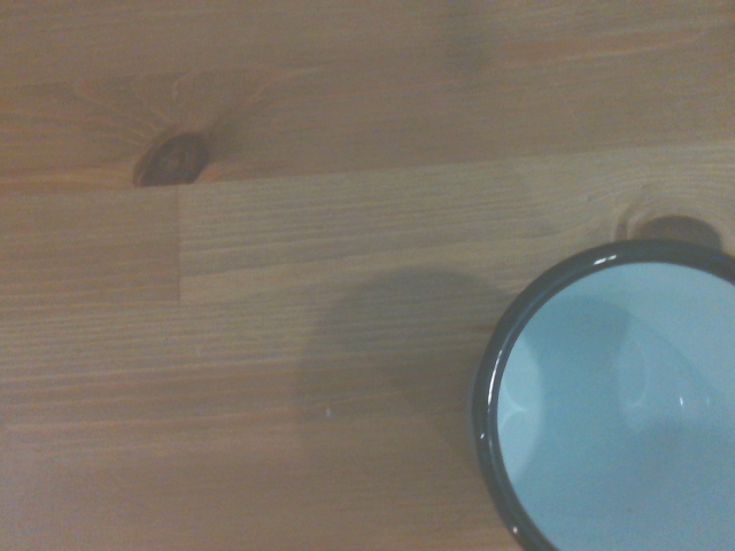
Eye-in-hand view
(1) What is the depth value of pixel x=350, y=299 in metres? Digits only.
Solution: 0.261
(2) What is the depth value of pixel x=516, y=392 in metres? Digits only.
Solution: 0.240
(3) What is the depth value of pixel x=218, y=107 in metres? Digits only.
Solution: 0.276
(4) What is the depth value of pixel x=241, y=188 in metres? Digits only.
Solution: 0.270
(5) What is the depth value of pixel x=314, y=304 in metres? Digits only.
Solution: 0.261
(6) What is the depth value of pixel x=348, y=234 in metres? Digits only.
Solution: 0.265
